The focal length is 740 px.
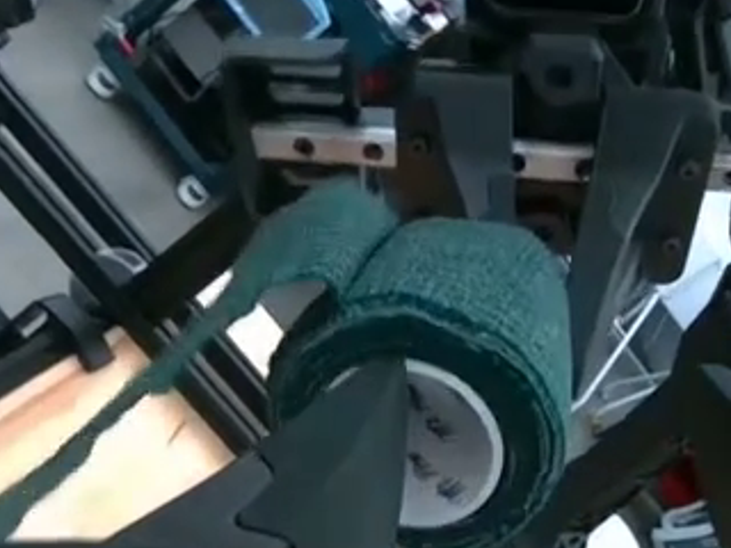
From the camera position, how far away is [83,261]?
0.577 meters

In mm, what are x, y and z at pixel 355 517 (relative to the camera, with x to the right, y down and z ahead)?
(-1, 25, 78)

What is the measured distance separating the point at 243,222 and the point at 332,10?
1783 mm

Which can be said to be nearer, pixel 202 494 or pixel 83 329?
pixel 202 494

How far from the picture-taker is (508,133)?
181 millimetres

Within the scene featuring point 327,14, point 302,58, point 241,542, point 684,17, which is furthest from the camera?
point 327,14

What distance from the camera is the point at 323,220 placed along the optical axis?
0.131 m

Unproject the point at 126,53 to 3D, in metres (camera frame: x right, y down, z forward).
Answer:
(-0.711, -0.672, 2.372)

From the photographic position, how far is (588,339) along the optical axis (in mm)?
146

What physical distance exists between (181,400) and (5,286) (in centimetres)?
127.4

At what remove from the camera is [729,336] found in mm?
459

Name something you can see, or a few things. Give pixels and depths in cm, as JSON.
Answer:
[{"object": "bandage", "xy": [432, 366], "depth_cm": 10.7}]

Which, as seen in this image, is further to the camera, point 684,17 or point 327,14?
point 327,14

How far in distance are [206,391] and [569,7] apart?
0.463 m

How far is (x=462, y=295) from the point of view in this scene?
10.9cm

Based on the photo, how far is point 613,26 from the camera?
0.197m

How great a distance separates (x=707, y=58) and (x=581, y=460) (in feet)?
1.311

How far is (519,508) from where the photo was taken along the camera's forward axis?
11.3 centimetres
